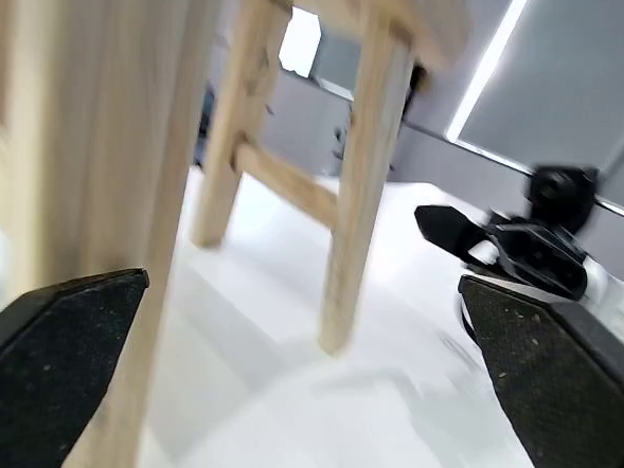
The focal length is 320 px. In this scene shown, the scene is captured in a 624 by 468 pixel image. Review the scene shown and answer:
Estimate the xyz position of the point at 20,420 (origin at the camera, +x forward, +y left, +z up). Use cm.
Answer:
(6.0, 5.7, -3.7)

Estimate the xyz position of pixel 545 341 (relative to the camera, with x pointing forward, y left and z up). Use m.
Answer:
(0.067, -0.049, -0.023)

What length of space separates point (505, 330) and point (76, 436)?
0.103 metres

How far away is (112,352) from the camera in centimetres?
8.1

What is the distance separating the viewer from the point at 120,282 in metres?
0.084

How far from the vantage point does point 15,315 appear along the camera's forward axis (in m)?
0.064

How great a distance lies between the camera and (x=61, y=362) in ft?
0.215

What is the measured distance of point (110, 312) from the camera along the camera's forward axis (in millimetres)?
79

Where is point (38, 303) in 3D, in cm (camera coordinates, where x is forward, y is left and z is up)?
(6.5, 5.6, -1.4)

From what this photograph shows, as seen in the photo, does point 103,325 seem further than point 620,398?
Yes

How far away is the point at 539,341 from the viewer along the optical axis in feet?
0.222

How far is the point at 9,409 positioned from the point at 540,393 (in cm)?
10.7

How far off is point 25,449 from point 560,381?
0.352 ft

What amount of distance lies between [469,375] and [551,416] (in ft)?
0.921

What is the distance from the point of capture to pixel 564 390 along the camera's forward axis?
0.204 ft

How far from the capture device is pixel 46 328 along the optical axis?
2.46 inches

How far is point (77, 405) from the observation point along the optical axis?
0.069m
